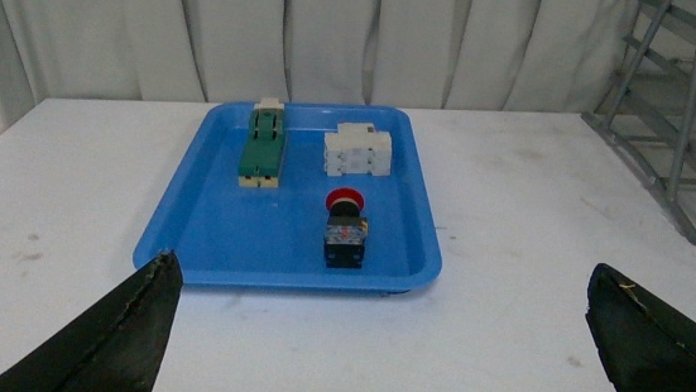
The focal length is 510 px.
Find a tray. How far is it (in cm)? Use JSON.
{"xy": [217, 248], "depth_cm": 47.4}
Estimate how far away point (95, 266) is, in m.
0.453
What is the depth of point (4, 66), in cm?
65.9
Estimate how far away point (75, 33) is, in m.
0.661
